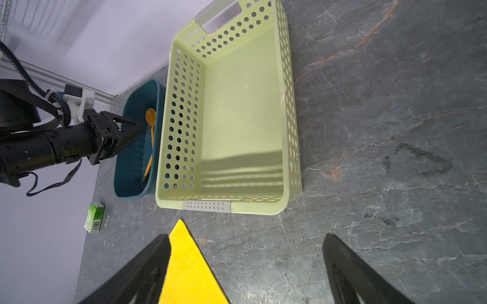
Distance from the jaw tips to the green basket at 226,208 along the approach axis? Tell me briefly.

Something like 7.6 centimetres.

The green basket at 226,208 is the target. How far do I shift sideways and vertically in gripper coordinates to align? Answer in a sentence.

The gripper should go 1.9 centimetres to the left and 5.2 centimetres down.

